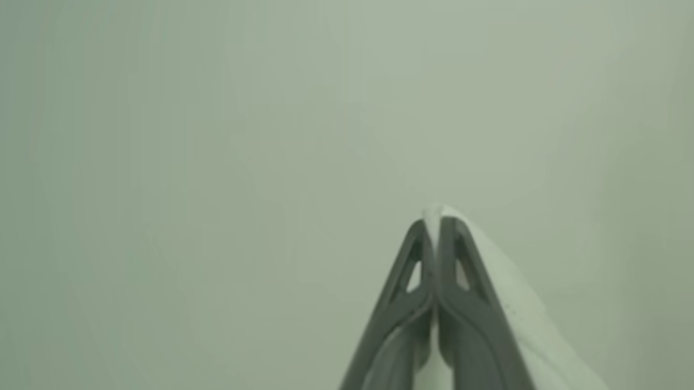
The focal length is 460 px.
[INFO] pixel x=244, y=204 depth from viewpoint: 17 in.
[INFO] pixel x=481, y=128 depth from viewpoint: 20 in.
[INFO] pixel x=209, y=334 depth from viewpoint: 16 in.
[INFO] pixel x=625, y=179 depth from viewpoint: 22 in.
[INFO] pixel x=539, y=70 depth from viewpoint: 21 in.
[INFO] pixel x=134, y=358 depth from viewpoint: 15 in.
